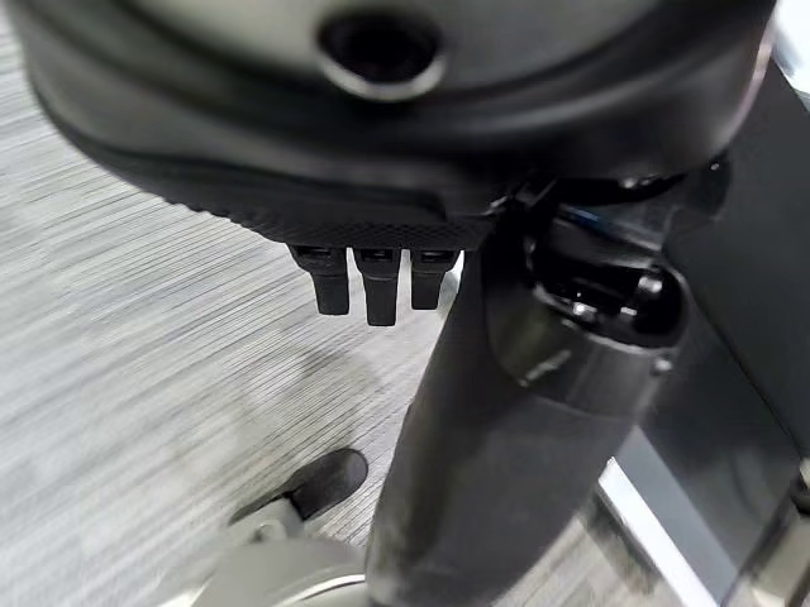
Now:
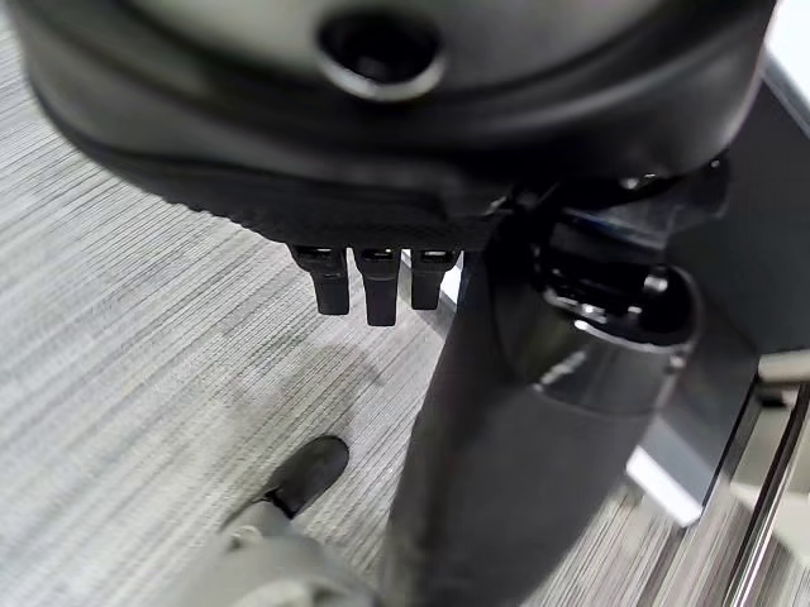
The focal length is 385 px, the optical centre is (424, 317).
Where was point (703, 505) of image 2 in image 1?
[721, 605]
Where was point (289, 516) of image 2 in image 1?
[302, 519]
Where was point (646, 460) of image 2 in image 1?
[668, 545]
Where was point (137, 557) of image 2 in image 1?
[151, 527]
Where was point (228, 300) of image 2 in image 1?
[286, 301]
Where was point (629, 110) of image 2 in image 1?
on the gripper
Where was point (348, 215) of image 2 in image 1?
on the gripper
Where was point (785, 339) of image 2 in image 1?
out of view
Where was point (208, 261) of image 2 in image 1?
[276, 262]
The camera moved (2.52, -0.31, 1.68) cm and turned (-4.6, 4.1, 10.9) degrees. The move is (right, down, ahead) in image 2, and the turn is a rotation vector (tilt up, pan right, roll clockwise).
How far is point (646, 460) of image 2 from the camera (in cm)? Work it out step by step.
Match in image 1: (668, 545)
Lens distortion: small
Without the rotation = (668, 545) rotated by (4.6, -4.1, -10.9) degrees = (655, 454)
Parallax in x = 655 - 646 = 9 px, too small to triangulate
Estimated depth ≈ 57.9 cm
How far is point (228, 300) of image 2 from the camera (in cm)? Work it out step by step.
Match in image 1: (286, 301)
Lens distortion: small
Without the rotation = (286, 301) rotated by (4.6, -4.1, -10.9) degrees = (250, 299)
Parallax in x = 250 - 228 = 22 px
Pixels from centre = 250 - 424 = -174 px
Depth = (focal length · move right - pixels from centre · move ahead) / parallax = (385 · 2.52 - (-174) · 1.68) / 22 = (970.2 - (-292.32)) / 22 = 1262.52 / 22 = 57.4 cm
